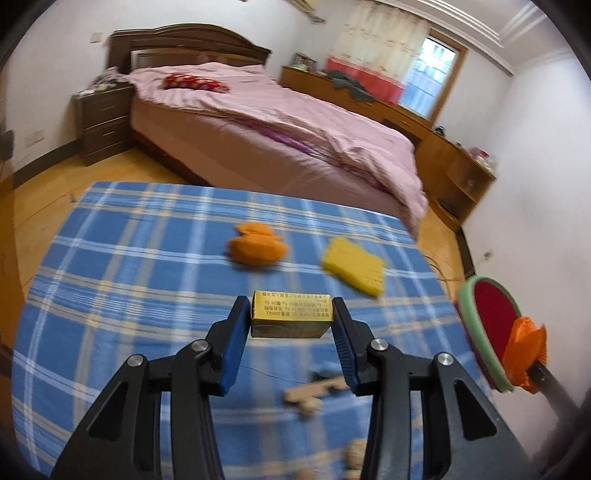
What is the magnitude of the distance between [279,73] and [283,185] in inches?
118.10

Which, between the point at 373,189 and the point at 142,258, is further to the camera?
the point at 373,189

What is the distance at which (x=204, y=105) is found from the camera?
914 mm

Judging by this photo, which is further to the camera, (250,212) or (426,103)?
(426,103)

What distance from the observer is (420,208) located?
747 mm

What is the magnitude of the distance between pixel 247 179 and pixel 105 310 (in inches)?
34.32

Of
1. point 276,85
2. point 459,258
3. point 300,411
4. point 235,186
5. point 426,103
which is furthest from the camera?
point 426,103

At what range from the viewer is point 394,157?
817 mm

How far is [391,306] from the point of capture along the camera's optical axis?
252mm

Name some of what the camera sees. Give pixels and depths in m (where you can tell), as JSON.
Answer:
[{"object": "wooden toy", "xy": [314, 395], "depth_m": 0.147}, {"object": "small gold box", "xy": [291, 314], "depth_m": 0.105}, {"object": "glove", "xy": [526, 347]}, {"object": "nightstand", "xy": [103, 118]}, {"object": "yellow sponge", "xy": [355, 270], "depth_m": 0.260}, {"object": "blue plaid table", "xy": [129, 259], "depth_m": 0.188}]

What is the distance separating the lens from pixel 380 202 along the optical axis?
760 mm

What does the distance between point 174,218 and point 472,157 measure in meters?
2.855

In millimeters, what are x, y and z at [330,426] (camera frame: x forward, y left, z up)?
(138, -30, -146)

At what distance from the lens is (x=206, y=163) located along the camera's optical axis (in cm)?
100.9

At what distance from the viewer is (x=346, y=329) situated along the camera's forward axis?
86 millimetres

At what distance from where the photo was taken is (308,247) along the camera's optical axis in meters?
0.284

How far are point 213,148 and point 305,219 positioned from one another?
0.840 meters

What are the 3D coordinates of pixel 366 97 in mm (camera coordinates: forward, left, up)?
(2457, -977, 1957)
